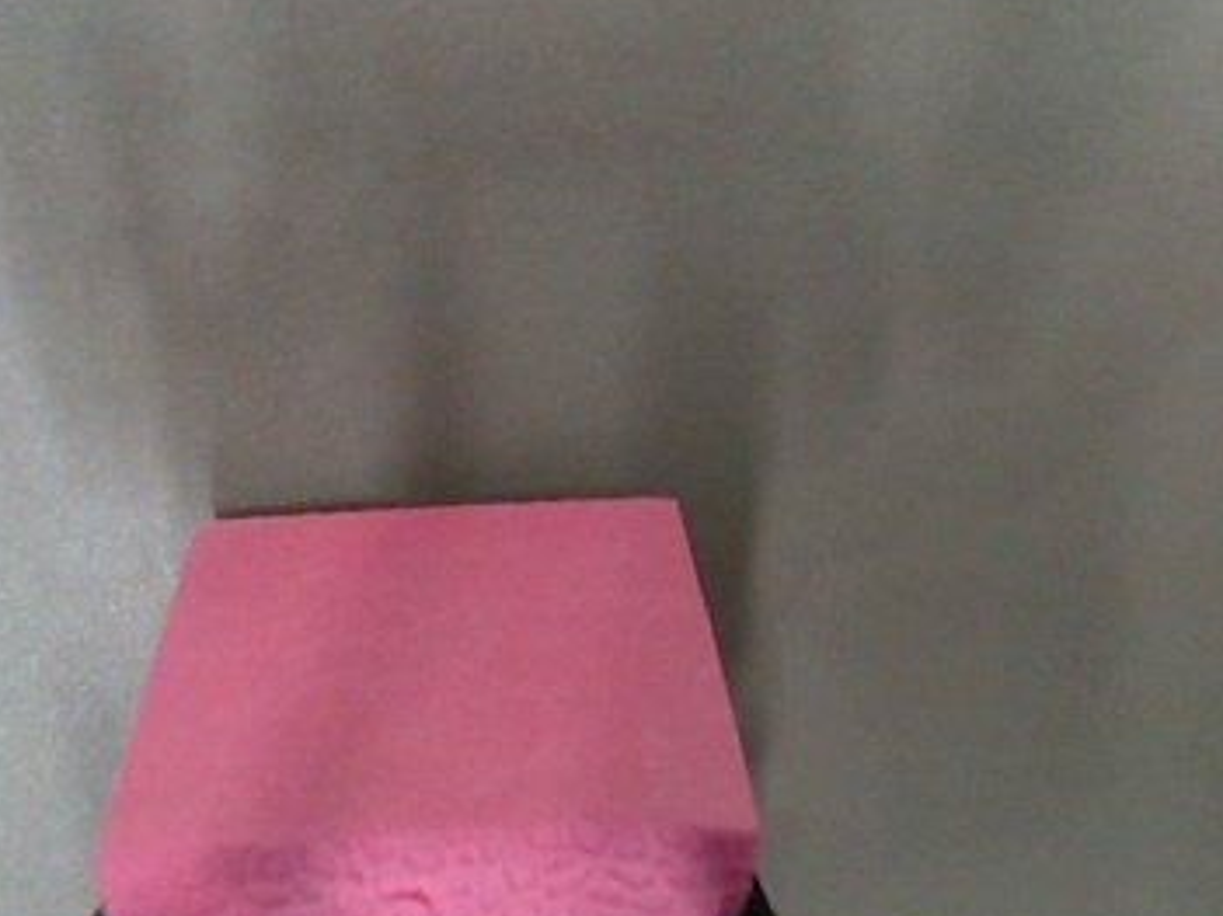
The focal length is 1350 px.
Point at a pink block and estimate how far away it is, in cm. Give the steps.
Location: (426, 855)
Edge pixels: (99, 844), (754, 844)
Apparent size = 754 − 99 = 655 px
True size ≈ 5.8 cm
Depth = focal length × true size ÷ apparent size = 1350 × 5.8 ÷ 655 = 12.0 cm
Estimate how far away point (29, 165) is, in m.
0.155
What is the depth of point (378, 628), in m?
0.146
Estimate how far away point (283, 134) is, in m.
0.159
